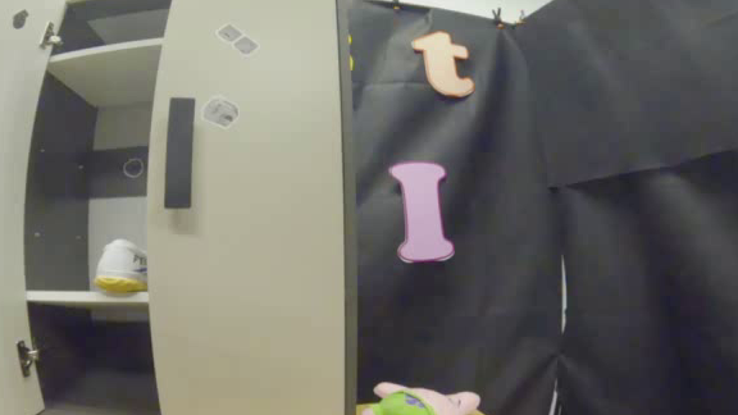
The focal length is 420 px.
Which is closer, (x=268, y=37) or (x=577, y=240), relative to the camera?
(x=268, y=37)

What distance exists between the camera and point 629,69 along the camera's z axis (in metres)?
0.938

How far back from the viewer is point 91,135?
0.751 metres

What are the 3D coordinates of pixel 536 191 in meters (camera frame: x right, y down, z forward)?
(0.528, -0.074, 1.226)

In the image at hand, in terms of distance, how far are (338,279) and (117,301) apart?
0.315 meters

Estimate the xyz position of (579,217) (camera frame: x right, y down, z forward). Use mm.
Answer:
(641, 7, 1133)

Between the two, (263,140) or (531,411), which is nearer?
(263,140)

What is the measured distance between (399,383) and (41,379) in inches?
35.70

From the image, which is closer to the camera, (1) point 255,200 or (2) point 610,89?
(1) point 255,200

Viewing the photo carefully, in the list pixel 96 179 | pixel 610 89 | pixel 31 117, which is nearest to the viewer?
pixel 31 117

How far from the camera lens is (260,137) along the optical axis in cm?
53.4

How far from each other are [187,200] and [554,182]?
111.3cm

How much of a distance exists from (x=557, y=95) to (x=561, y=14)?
1.130 ft

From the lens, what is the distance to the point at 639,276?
926 millimetres

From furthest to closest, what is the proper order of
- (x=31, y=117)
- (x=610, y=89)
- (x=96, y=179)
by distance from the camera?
(x=610, y=89) > (x=96, y=179) > (x=31, y=117)

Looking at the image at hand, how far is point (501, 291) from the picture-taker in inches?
45.57

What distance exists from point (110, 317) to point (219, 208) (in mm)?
448

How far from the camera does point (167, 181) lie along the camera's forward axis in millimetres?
468

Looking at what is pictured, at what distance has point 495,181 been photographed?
1.213 m

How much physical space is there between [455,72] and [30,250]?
1.265 metres

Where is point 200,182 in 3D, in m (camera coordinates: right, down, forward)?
(-0.213, -0.042, 0.495)

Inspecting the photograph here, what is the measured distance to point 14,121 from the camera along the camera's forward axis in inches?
17.36

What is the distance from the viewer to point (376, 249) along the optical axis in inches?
42.79
